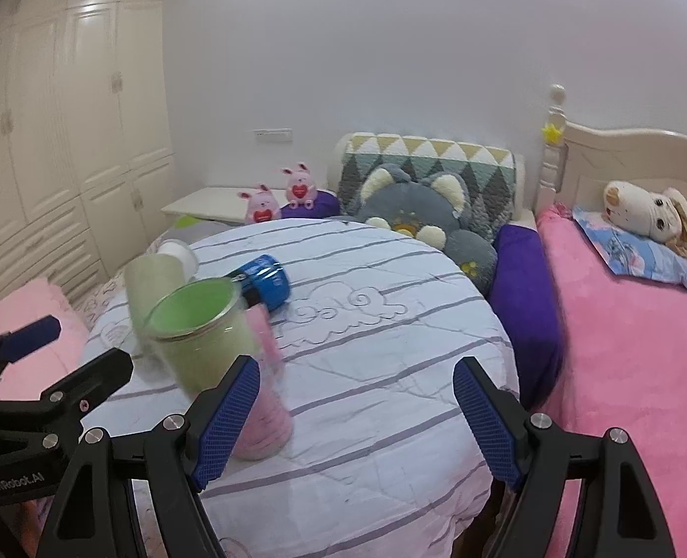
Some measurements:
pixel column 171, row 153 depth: 1765 millimetres.
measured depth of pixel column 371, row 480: 187 millimetres.
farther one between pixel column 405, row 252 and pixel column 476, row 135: Pixel column 476, row 135.
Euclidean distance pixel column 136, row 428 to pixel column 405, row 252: 426 millimetres.
